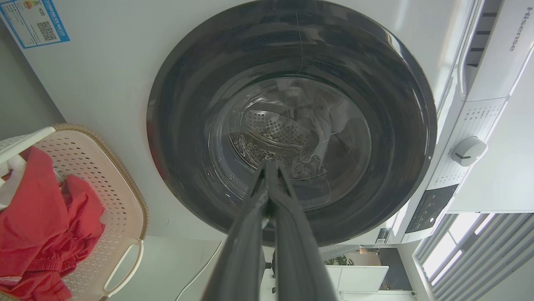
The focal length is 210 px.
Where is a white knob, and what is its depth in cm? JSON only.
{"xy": [469, 149], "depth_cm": 36.5}
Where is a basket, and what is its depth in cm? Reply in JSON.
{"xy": [84, 158], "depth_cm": 35.5}
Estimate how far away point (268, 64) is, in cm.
29.5
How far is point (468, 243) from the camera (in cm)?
183.8
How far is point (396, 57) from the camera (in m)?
0.265
